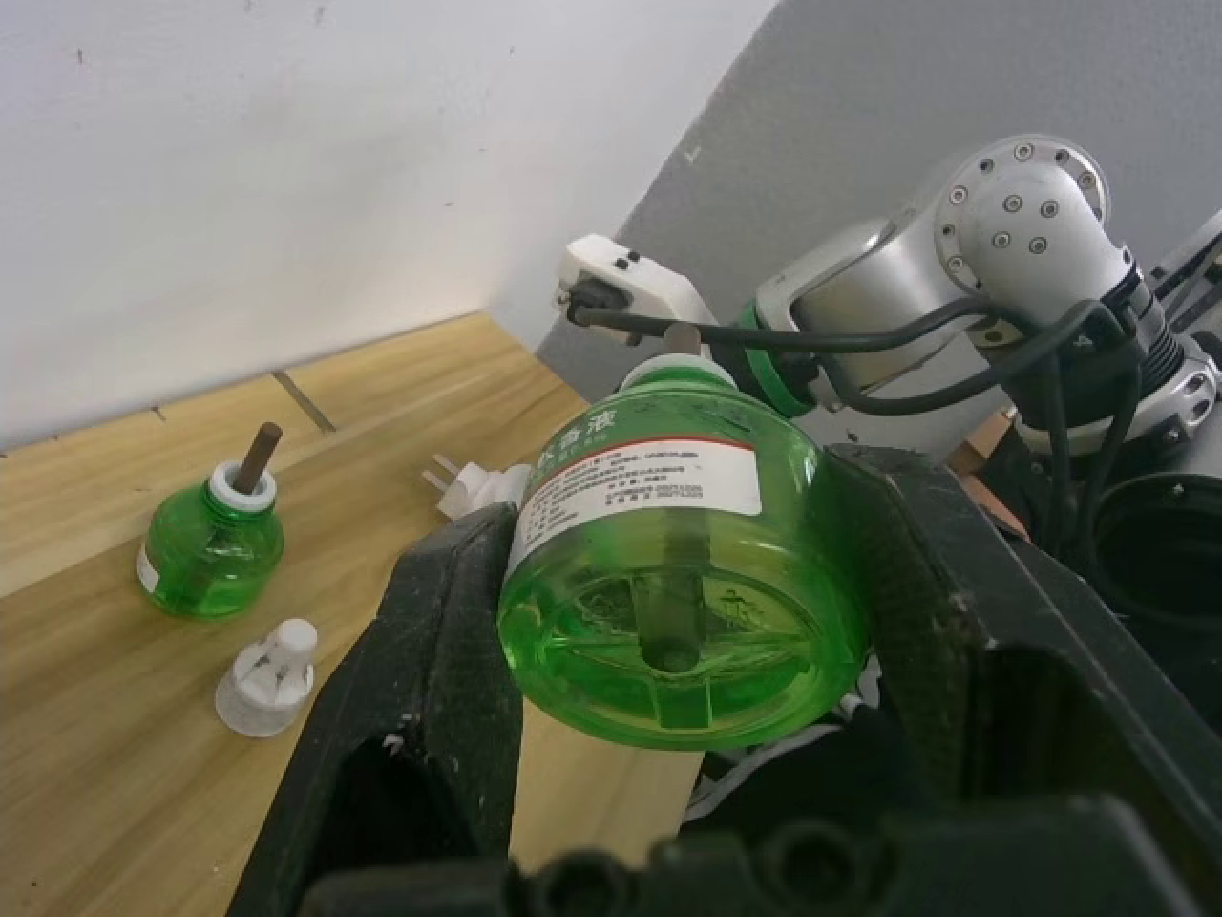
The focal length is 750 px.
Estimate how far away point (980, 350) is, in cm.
28.6
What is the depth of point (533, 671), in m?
0.09
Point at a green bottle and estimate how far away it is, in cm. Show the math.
Pixel: (680, 612)
Opposite edges: (503, 597), (834, 519)
Apparent size = √((834 - 503)² + (597 - 519)²) = 340 px
Actual size ≈ 4.0 cm
Depth = focal length · actual size / apparent size = 750 · 4.0 / 340 = 8.8 cm
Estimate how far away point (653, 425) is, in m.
0.09
